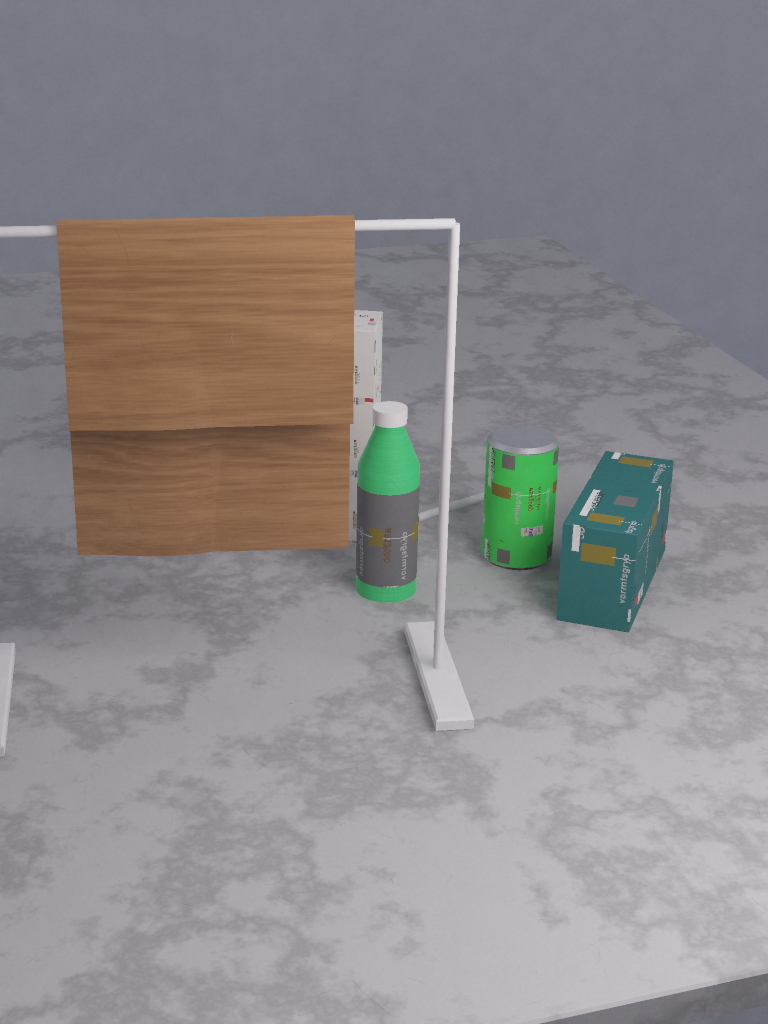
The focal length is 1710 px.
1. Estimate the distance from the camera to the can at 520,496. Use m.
1.55 meters
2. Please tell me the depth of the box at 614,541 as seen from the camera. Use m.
1.45 meters
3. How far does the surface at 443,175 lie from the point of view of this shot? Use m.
3.96 meters
